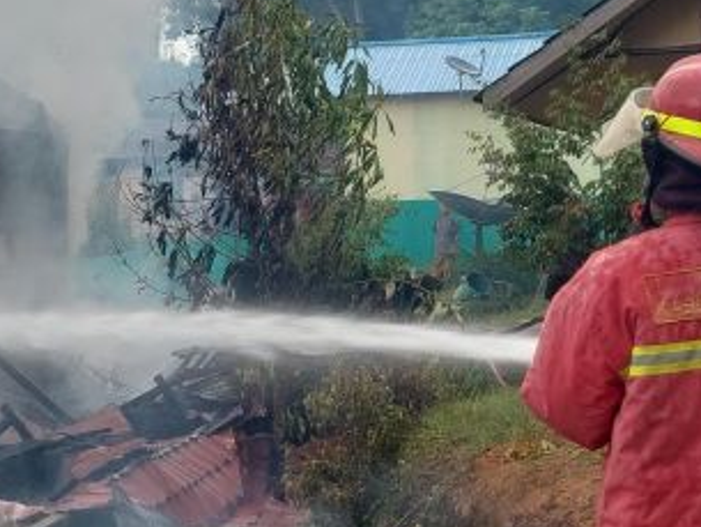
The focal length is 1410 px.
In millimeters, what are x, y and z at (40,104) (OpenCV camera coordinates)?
(-4333, -2244, 19610)

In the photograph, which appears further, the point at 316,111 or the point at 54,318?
the point at 54,318

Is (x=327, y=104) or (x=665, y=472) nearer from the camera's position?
(x=665, y=472)

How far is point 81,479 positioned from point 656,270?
33.5ft

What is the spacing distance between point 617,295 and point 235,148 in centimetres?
862

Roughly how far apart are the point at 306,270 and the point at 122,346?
26.5 feet

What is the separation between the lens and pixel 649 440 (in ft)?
9.91

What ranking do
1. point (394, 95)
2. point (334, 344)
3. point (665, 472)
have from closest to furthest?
1. point (665, 472)
2. point (334, 344)
3. point (394, 95)

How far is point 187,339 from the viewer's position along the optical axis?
12883mm

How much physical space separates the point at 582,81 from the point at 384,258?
2.04 meters

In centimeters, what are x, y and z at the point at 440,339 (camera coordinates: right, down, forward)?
(51, 45, 842)

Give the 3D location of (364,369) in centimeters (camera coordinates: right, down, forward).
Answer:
(10, 80, 1080)

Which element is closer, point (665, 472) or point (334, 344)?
point (665, 472)

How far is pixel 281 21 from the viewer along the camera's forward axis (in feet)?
37.3

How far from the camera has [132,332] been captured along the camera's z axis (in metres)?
14.7

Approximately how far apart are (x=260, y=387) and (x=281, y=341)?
0.99m

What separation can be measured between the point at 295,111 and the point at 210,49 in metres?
0.87

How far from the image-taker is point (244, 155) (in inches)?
451

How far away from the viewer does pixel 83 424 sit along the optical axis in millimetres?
14768

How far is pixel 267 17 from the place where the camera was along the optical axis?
1139 cm

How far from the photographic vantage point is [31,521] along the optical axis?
1083 centimetres

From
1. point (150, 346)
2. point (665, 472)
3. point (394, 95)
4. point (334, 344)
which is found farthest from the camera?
point (394, 95)

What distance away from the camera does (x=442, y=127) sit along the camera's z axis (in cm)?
2853
